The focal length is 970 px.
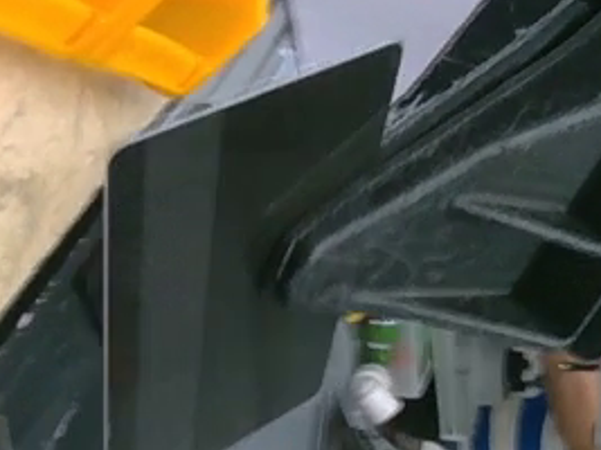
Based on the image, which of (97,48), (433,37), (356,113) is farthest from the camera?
(433,37)

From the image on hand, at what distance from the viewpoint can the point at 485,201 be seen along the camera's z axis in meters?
0.182

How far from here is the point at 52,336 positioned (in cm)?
47.5

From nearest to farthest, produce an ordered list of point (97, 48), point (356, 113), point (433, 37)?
1. point (356, 113)
2. point (97, 48)
3. point (433, 37)

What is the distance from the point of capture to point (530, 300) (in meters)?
0.208

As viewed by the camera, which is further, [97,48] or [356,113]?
[97,48]

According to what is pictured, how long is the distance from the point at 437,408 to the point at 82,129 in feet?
3.897

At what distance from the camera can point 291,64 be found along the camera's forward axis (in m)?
0.821

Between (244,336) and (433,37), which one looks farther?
(433,37)

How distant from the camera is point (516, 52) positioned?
184mm

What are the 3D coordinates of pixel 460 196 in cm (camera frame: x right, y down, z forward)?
(2.8, -0.5, 17.7)

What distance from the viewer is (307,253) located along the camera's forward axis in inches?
6.34

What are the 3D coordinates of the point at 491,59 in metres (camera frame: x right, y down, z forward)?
(0.035, -0.030, 0.184)

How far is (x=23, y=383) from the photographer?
1.481ft

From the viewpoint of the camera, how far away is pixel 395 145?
17.3 centimetres

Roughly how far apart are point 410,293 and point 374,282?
0.039 feet

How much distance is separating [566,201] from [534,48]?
0.110ft

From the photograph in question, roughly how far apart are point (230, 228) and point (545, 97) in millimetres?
62

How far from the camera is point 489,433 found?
1.670 m

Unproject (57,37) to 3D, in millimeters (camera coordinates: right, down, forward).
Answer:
(-107, -82, 422)

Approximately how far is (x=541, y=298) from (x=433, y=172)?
0.178 feet

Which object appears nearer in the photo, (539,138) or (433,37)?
(539,138)

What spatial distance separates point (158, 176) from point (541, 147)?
0.077 metres
